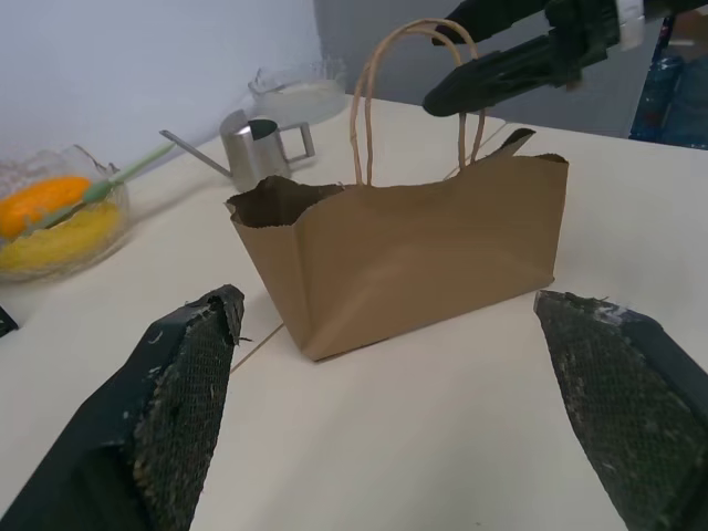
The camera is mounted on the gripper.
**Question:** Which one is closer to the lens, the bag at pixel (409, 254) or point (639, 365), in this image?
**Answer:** It's point (639, 365).

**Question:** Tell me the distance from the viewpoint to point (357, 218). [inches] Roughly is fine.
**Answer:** I'd say 10 inches.

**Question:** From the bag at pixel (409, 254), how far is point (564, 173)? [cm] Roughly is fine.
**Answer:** Just about 11 centimetres.

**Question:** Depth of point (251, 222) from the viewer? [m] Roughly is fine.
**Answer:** Close to 0.28 metres.

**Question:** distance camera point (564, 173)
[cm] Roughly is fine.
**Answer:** Around 28 centimetres.

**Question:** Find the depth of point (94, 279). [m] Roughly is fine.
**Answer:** I'd say 0.45 metres.

